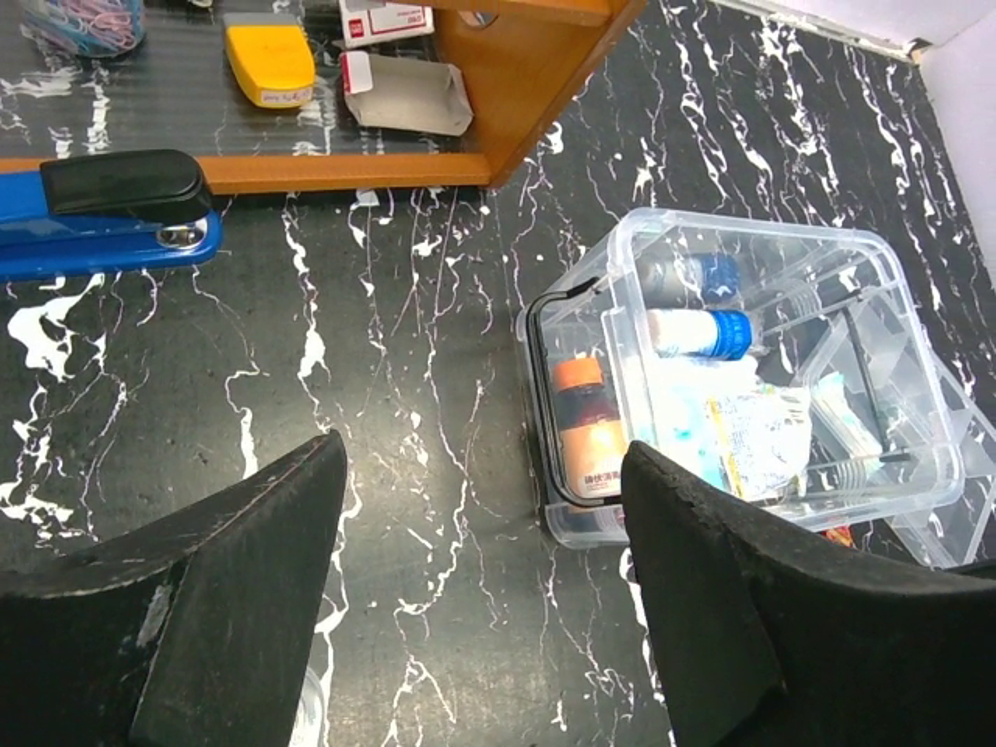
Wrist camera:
> If the orange bottle located at x=593, y=439 is tapped gently on its right side as the camera sees it, so it shifts a bit, are the blue stapler and the orange bottle located at x=593, y=439 further apart or closer together afterwards?
closer together
> If one arm comes in from the left edge of the photo and another from the right, which arm is farther from the blue stapler, right or left?
right
> Considering only the medicine kit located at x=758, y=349 and the blue stapler, is the medicine kit in the background or the foreground?
the background
> Starting at the orange bottle located at x=593, y=439 and applying the offset to the medicine kit twice, on which side of the medicine kit do you land, left or right?
right
